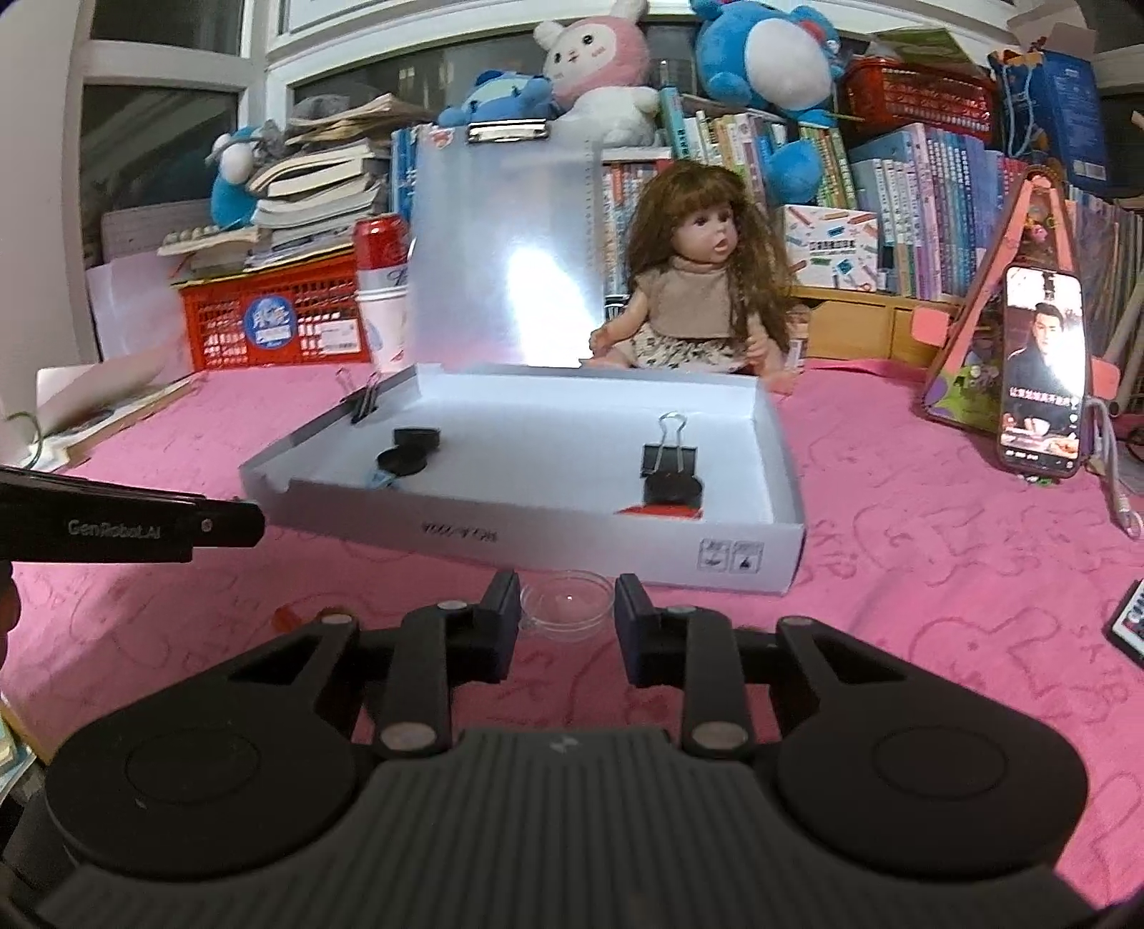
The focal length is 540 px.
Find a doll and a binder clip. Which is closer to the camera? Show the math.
Doll: pixel (708, 281), depth: about 51.0 cm
Binder clip: pixel (669, 466), depth: about 32.1 cm
Compare the depths: 32.1 < 51.0
Closer: binder clip
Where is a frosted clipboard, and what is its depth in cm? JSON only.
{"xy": [506, 269], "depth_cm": 57.3}
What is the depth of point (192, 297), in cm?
67.9
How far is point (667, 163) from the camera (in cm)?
54.5
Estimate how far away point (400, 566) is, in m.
0.25
